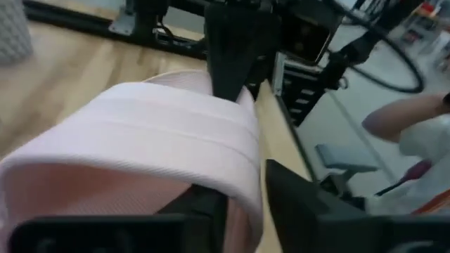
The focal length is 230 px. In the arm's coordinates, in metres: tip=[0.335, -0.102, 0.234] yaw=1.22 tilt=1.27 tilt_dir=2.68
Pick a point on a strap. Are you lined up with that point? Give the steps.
Strap: pixel (169, 133)
Going straight down, the gripper lands at: (247, 168)
Offset right in the picture ≈ -0.040 m
Offset up in the picture ≈ -0.007 m (as if seen from straight overhead; perspective puts the point's pixel above the landing spot)
Picture right, in the arm's axes = (cos(yaw), sin(yaw)) = (cos(1.22), sin(1.22)) = (0.344, 0.939)
Picture up, in the arm's axes = (-sin(yaw), cos(yaw)) = (-0.939, 0.344)
Move = offset right · picture right + offset up · picture up = -0.040 · (0.344, 0.939) + (-0.007) · (-0.939, 0.344) = (-0.007, -0.040) m
Target = tip + move = (0.335, -0.102) + (-0.007, -0.040) = (0.328, -0.142) m
Distance to move = √((-0.007)² + (-0.040)²) = 0.041 m
Lined up (within 0.02 m)? 0.041 ≥ 0.02, so no
